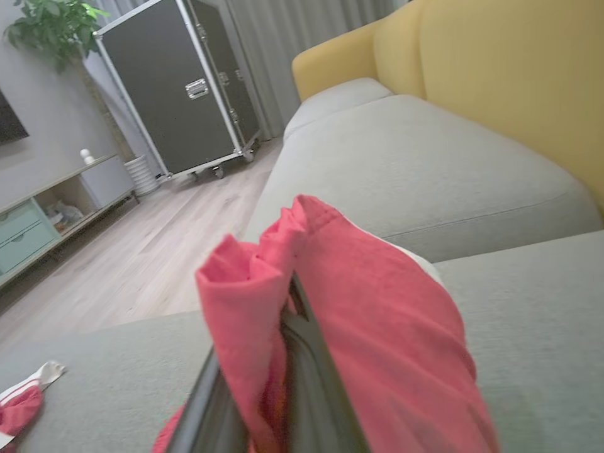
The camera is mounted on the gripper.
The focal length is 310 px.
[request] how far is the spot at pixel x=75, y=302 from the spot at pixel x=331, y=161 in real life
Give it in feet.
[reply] 4.7 feet
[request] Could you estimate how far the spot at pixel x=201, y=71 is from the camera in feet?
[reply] 7.4 feet
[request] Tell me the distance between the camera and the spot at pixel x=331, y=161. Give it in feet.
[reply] 2.5 feet
